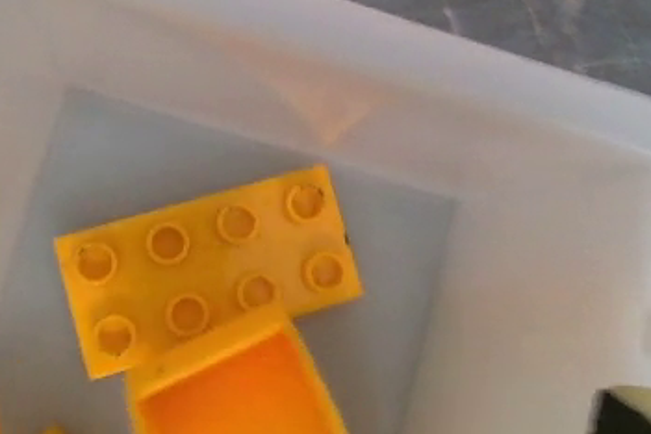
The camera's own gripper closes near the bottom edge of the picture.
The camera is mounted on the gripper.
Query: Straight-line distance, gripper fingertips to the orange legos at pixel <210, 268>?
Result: 0.066 metres
